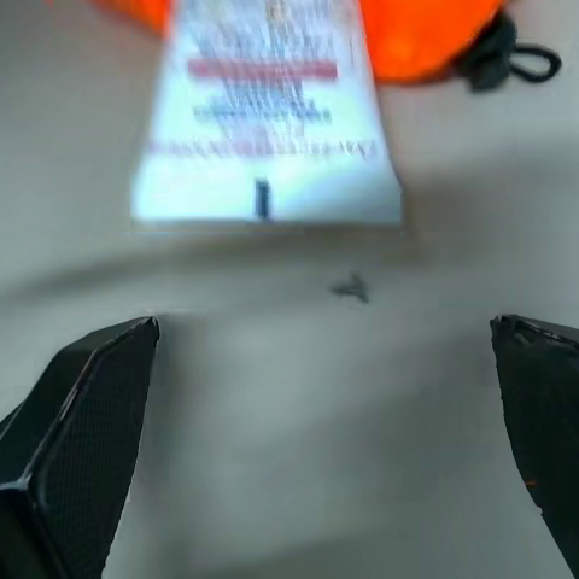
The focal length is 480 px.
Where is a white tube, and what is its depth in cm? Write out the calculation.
Location: (265, 121)
Edges: (154, 111), (379, 112)
Span in pixels = √((379 - 154)² + (112 - 111)²) = 225 px
Real span ≈ 5.7 cm
Distance = focal length · real span / span in pixels = 480 · 5.7 / 225 = 12.2 cm
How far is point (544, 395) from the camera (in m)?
0.079
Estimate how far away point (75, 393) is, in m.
0.066
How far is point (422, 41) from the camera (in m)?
0.124
